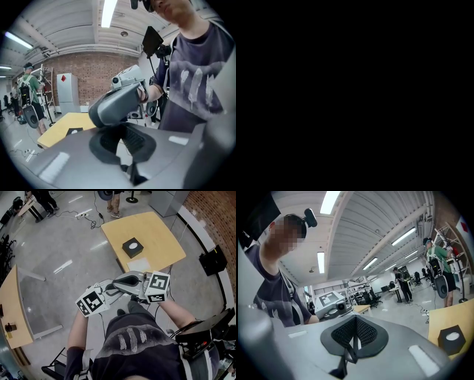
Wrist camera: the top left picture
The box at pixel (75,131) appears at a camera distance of 11.4 inches.
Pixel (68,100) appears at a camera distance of 51.7 inches.
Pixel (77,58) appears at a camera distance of 65.3 inches.
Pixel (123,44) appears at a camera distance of 74.3 inches.
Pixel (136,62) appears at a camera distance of 94.0 inches.
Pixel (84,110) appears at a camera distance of 79.7 inches.
